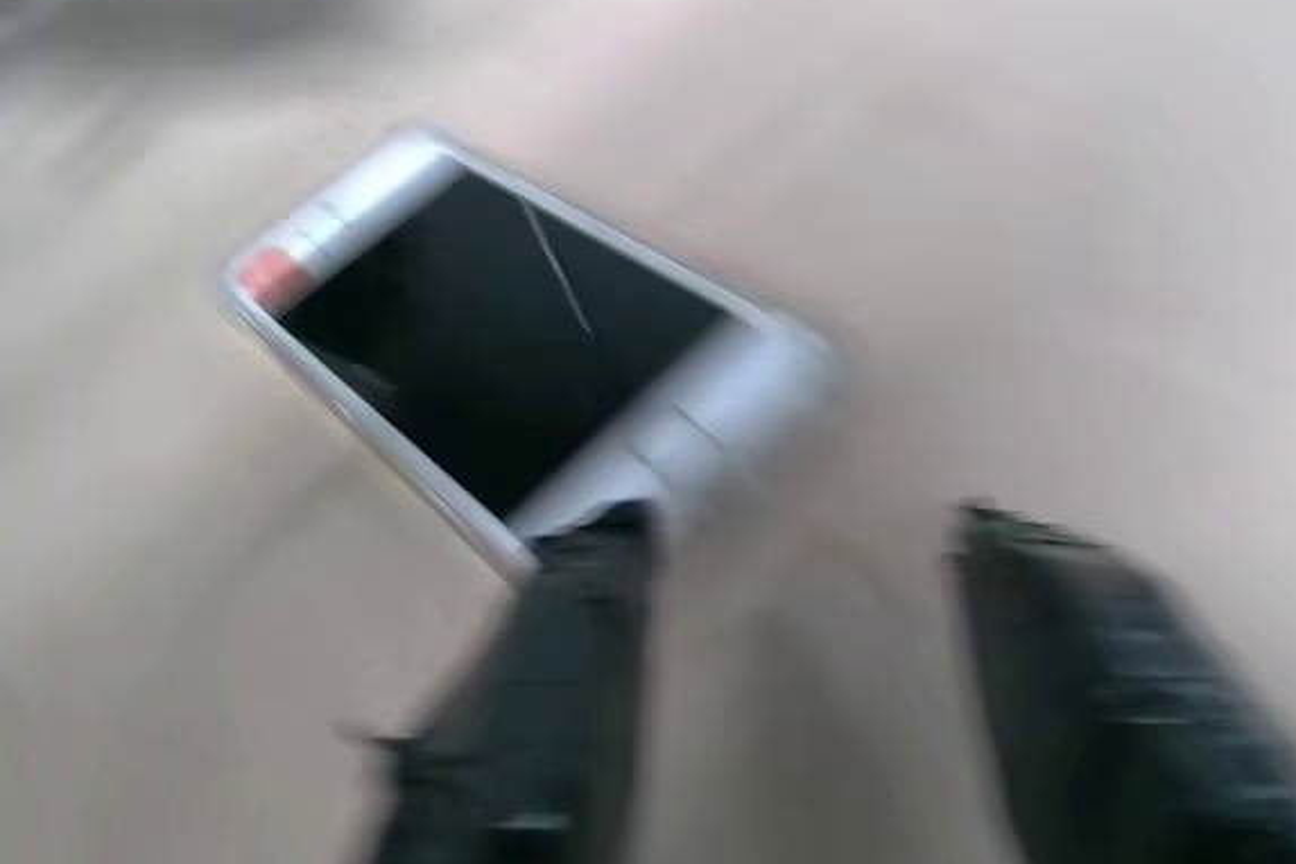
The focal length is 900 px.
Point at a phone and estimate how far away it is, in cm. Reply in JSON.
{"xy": [670, 410], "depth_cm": 14.1}
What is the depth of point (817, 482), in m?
0.13
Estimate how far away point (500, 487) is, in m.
0.14
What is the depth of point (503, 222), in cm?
18.2
